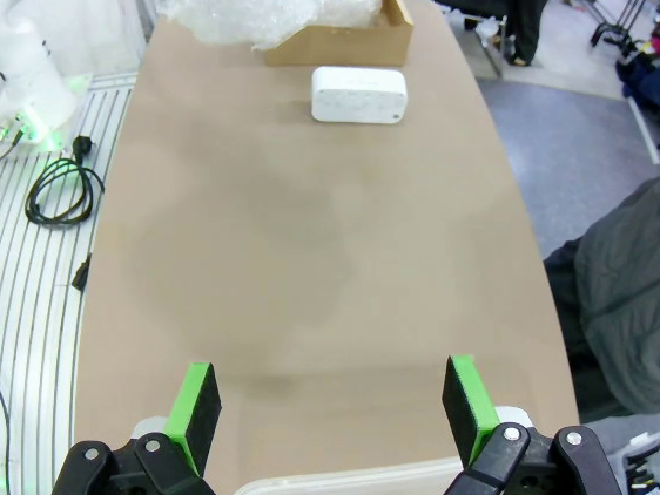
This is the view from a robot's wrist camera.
<question>Which is closest to the camera between point (140,134) and point (561,368)? Return JSON.</question>
<answer>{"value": "point (561,368)"}</answer>
<question>Checking: how far is point (565,29) from my camera right now (cm)? A rough figure will do. Return JSON.</question>
<answer>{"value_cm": 263}</answer>
<question>How far into the scene is point (303,76), counting from the camera (cm)? A rough figure will do. Return JSON.</question>
<answer>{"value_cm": 67}</answer>
<question>Along the viewing direction, how far away is point (310,306) (cm)? A rough figure will do. Return JSON.</question>
<answer>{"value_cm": 49}</answer>
<question>In three-dimensional space, how far apart are point (561,368) and point (310,306) (cm)? A rough figure will do. Return JSON.</question>
<answer>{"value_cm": 32}</answer>
<question>So how far away from us is point (581,137) in this picture (cm)? A rough figure will do. Return JSON.</question>
<answer>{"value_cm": 202}</answer>
<question>Report the depth value at point (507,20). I need it in cm. A rough figure will do. Return JSON.</question>
<answer>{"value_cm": 208}</answer>
